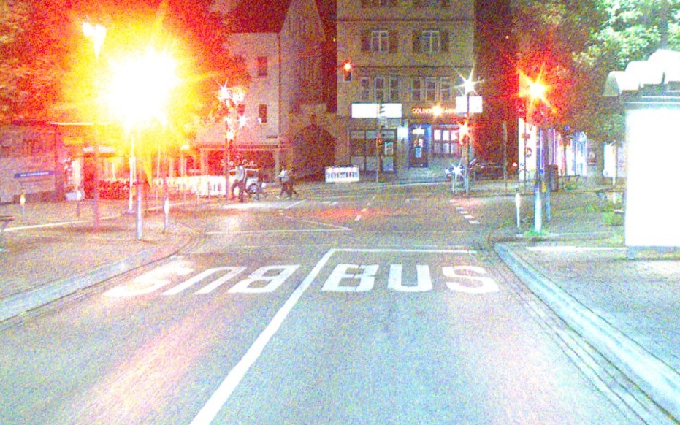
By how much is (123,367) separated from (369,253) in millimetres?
11943

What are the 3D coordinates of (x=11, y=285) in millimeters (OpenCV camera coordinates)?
(-4043, 849, 14857)

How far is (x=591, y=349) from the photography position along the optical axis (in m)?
10.1

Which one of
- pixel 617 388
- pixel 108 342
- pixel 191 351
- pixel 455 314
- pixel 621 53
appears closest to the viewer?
pixel 617 388

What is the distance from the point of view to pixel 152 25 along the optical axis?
51414mm

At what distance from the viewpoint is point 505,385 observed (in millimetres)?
8363

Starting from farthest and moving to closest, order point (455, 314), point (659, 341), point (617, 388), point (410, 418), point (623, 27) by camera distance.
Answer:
1. point (623, 27)
2. point (455, 314)
3. point (659, 341)
4. point (617, 388)
5. point (410, 418)

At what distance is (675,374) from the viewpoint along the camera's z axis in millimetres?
7909

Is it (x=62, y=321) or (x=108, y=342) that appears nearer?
(x=108, y=342)

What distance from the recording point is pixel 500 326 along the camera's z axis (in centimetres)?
1151

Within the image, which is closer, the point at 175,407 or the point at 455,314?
the point at 175,407

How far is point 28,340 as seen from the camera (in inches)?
443

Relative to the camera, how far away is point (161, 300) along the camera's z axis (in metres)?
14.2

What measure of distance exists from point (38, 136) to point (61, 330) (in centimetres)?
3577

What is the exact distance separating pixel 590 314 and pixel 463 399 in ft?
12.7

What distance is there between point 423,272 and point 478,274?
811 millimetres

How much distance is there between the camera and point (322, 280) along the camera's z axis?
16.0 meters

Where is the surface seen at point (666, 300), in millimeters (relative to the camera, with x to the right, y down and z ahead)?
(3421, 884, 12209)

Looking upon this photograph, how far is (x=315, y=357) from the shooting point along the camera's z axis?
9.73 meters

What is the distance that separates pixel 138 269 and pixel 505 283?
20.6ft

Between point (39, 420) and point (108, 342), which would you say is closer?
point (39, 420)

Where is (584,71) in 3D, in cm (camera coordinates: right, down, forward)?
(445, -244, 2122)

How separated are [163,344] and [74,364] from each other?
1169 mm
